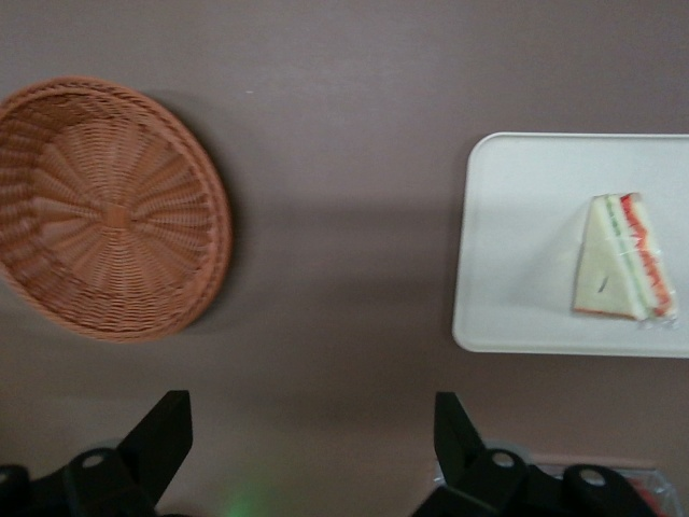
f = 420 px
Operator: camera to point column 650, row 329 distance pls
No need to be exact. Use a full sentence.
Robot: Relative to the camera, point column 650, row 329 sits at a depth of 51cm.
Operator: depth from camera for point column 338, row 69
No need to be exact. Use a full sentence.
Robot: The distance between the camera and point column 338, row 69 comes out to 44cm.
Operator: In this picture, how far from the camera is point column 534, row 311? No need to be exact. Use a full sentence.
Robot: From the viewpoint of this photo, point column 534, row 311 is 51cm away.
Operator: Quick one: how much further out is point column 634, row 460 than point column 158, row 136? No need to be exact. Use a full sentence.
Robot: Measured from the camera, point column 634, row 460 sits behind point column 158, row 136 by 11cm.
